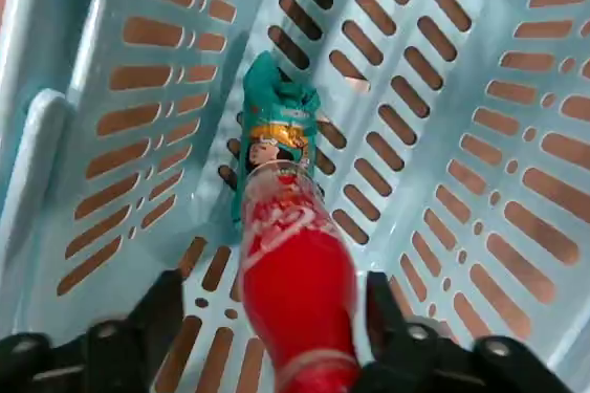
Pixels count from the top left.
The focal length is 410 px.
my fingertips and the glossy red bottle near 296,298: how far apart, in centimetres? Distance from the fingertips to the glossy red bottle near 296,298: 3.0 cm.
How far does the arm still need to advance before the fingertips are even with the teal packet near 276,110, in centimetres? Measured along the approach axis, the fingertips are short of the teal packet near 276,110 by 9.5 cm.
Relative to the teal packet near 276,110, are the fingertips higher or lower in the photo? The fingertips are lower in the photo.
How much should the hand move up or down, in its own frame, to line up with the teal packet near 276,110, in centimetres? The gripper's vertical error to the teal packet near 276,110, expressed in its own frame, is 6.7 cm up.
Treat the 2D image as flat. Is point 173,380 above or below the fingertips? In the 2D image, point 173,380 is below the fingertips.
